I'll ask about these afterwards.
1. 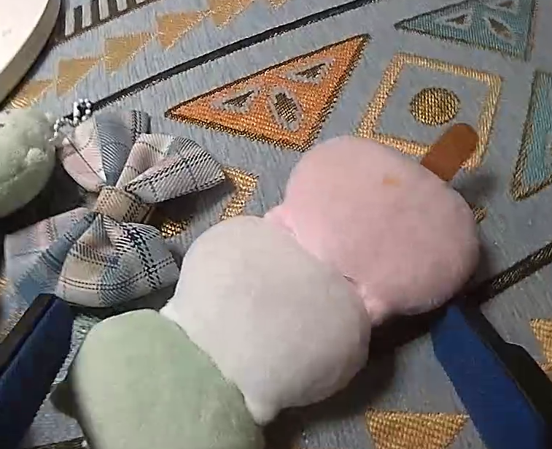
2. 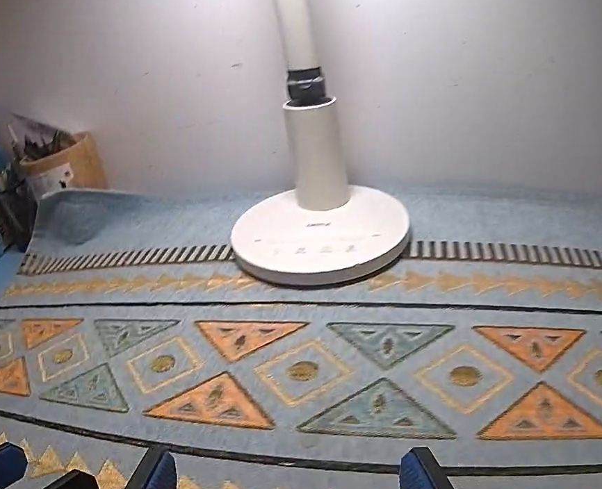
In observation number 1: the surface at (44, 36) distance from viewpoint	7.3in
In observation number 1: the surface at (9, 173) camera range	5.0in
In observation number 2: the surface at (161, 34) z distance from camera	15.6in
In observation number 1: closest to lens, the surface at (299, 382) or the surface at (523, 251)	The surface at (299, 382)
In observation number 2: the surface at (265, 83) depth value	16.1in
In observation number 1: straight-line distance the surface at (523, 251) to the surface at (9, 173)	6.3in
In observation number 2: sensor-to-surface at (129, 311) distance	12.8in
